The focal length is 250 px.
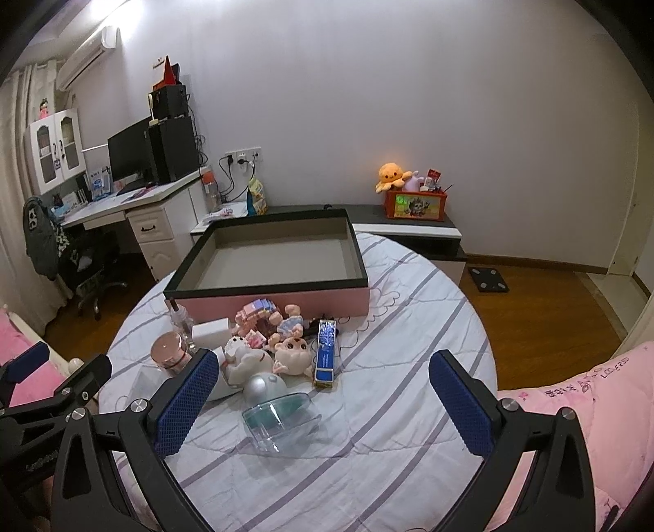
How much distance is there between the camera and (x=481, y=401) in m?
0.065

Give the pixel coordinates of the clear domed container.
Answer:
(280,418)

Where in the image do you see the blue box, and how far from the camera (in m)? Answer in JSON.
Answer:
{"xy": [326, 354], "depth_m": 0.265}

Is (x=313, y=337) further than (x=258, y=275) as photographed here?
No

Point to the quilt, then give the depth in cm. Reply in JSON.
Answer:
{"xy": [409, 368], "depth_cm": 25.4}

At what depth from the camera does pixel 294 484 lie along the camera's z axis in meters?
0.164

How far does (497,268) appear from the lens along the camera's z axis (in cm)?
154.2

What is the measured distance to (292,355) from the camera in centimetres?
25.0

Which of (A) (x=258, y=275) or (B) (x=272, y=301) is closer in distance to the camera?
(B) (x=272, y=301)

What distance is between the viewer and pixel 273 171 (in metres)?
1.409

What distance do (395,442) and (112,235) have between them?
2.251 m

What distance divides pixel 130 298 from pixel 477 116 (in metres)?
2.635

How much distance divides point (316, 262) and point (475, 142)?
1.412m

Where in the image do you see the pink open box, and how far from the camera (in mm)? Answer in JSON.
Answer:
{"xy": [286, 301], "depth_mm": 307}

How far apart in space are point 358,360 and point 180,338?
20.3 centimetres

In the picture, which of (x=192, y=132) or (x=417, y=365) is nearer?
(x=417, y=365)

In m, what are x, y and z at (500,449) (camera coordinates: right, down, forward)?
(0.048, 0.045, 0.043)

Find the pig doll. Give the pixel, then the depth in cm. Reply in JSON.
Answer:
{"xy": [291, 354], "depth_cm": 25.0}

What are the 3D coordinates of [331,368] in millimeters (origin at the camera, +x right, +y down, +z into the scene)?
(10, 92, 254)

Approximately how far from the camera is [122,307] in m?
1.420

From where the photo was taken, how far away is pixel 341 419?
0.217m

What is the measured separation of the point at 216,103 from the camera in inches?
44.98
